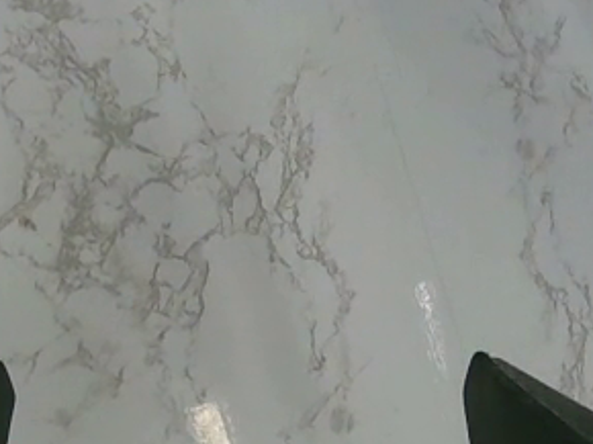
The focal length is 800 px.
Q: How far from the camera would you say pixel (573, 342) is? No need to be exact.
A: 0.45 meters
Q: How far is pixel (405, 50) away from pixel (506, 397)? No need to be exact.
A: 0.35 meters
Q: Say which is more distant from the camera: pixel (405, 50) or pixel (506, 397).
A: pixel (405, 50)
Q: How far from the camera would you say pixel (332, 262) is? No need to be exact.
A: 0.41 meters
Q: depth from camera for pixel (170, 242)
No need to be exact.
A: 0.38 meters
